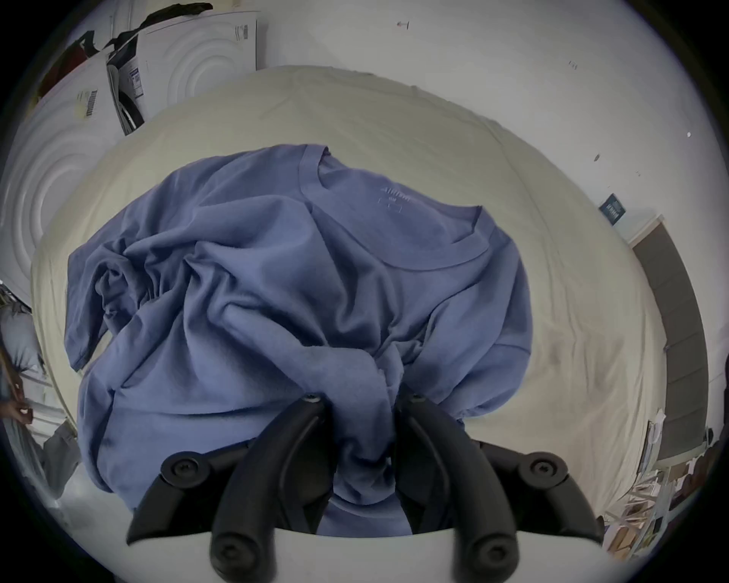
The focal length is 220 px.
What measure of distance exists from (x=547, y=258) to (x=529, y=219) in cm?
5.9

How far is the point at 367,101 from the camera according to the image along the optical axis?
0.285m

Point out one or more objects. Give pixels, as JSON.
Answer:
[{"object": "blue short-sleeved shirt", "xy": [276, 283]}]

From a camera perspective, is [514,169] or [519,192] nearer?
[519,192]

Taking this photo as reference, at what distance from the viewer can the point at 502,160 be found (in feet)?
0.954

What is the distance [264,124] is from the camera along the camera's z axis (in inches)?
7.86

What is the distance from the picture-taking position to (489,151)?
0.963 ft

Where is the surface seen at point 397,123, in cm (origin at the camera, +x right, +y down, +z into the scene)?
(4.8, -24.6, 25.0)

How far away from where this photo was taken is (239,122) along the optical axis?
0.197 metres

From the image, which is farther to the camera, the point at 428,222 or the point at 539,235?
the point at 539,235

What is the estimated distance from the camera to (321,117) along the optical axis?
0.224m

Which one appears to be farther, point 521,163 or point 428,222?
point 521,163

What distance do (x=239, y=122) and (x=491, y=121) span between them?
77.4cm

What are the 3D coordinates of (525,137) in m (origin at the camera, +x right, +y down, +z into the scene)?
(0.697, -0.674, 0.598)

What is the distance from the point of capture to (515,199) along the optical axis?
0.740 feet

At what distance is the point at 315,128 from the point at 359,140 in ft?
0.190

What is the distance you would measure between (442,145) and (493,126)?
18.81 inches

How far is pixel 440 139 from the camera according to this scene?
254 mm
